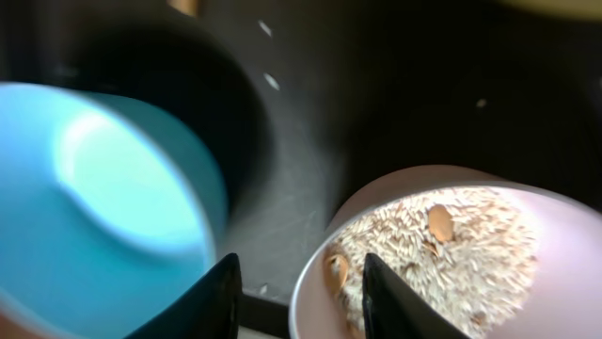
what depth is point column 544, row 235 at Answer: I'd say 12.9 centimetres.
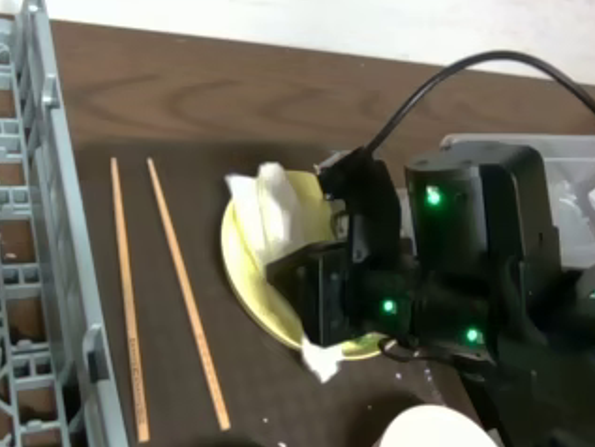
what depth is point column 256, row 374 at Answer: I'd say 45.8 centimetres.
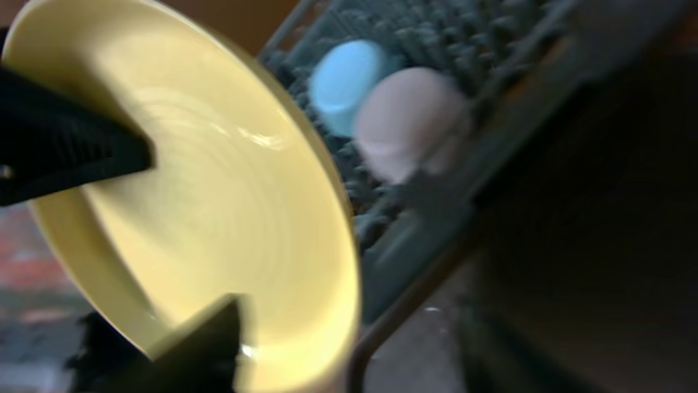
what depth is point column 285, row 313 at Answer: I'd say 16.9 centimetres.
